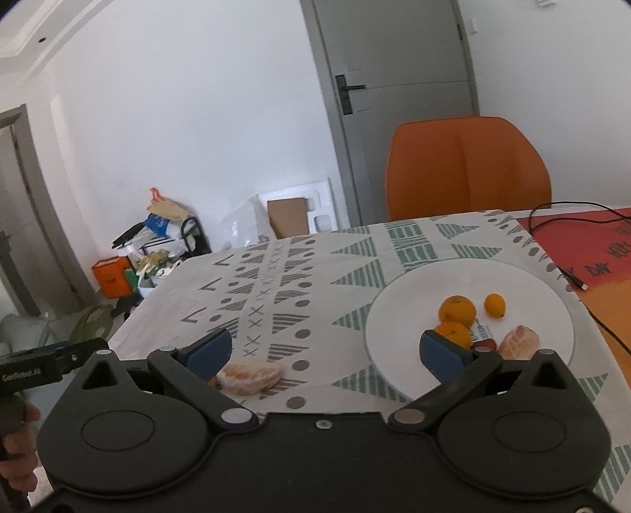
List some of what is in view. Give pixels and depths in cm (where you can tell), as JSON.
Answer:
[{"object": "white plate", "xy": [525, 284], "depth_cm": 27.1}, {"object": "orange chair", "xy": [467, 166], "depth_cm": 71.4}, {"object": "red mat", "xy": [592, 245]}, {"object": "small yellow-orange fruit", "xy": [494, 305], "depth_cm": 27.2}, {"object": "red fruit", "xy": [484, 344]}, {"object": "black cable", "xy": [570, 215]}]

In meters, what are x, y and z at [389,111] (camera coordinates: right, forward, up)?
(0.364, 1.475, 0.839)

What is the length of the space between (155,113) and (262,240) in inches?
45.93

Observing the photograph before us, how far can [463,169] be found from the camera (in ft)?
2.35

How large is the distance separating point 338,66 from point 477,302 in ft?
5.09

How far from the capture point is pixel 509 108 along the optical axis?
1.06 metres

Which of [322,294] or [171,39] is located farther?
[171,39]

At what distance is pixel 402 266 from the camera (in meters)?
0.41

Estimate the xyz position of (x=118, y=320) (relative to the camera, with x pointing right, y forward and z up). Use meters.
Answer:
(-1.584, 1.830, -0.454)

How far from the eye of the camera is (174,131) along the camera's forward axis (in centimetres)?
161.3

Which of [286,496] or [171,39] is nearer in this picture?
[286,496]

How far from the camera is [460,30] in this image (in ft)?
3.79

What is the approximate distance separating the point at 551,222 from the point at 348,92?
4.472ft

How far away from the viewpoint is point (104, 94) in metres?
1.45

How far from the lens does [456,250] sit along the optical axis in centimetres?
40.9

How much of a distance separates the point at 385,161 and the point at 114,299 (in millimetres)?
2491

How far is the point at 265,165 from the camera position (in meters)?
1.70

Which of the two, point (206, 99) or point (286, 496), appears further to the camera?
point (206, 99)
